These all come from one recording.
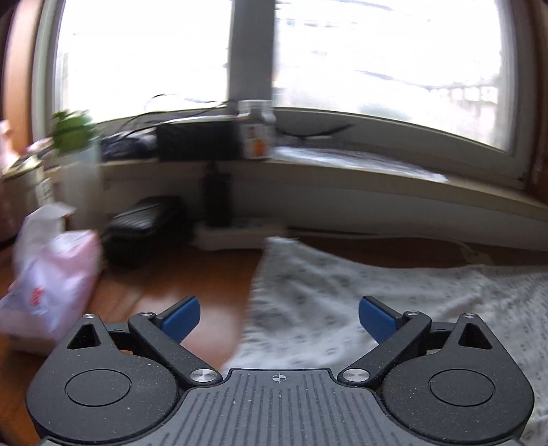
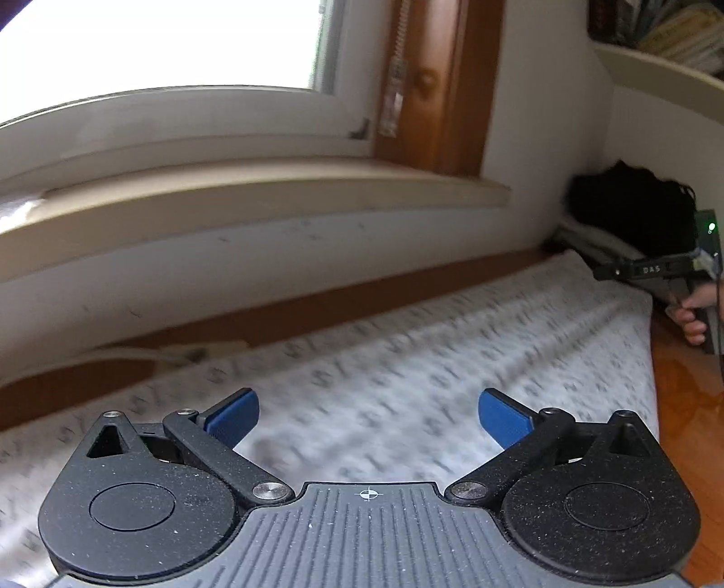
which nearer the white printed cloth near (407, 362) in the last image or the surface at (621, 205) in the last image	the white printed cloth near (407, 362) in the last image
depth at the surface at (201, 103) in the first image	0.479 m
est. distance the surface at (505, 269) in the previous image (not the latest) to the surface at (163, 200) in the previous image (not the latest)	0.535 m
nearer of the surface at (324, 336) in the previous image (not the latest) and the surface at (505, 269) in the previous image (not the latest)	the surface at (324, 336) in the previous image (not the latest)
